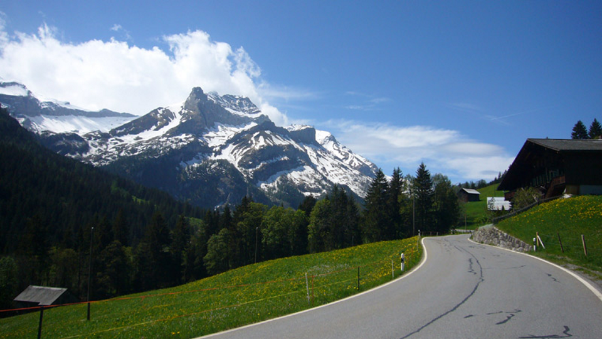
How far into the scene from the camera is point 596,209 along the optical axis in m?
27.0

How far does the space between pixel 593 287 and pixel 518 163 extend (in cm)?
4516

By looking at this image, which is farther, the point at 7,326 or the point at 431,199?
the point at 431,199

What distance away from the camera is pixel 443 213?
75.4m

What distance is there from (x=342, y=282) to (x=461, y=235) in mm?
44691

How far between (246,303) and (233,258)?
63.7 m

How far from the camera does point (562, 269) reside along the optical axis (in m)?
17.9

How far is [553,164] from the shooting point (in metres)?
41.3

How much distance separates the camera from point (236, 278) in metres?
37.7

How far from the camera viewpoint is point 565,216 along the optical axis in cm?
2842

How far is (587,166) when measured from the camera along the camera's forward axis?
36969mm

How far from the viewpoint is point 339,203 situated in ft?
254

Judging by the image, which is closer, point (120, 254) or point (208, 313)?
point (208, 313)

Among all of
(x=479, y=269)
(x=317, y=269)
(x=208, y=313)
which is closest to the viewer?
(x=208, y=313)

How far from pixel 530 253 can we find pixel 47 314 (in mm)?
53563

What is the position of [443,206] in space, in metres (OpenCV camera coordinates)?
(33.88, 8.90, 78.75)

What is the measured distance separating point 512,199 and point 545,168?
12.1 m

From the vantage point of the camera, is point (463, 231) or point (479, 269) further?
point (463, 231)

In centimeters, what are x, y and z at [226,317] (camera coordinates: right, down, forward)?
(-282, 561, 1253)

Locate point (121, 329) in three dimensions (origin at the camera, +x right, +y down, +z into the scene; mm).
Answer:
(-7525, 6734, 13875)

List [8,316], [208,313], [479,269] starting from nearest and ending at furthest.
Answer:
[208,313] → [479,269] → [8,316]

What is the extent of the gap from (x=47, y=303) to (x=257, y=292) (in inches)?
2052

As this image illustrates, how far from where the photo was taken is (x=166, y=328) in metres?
12.2
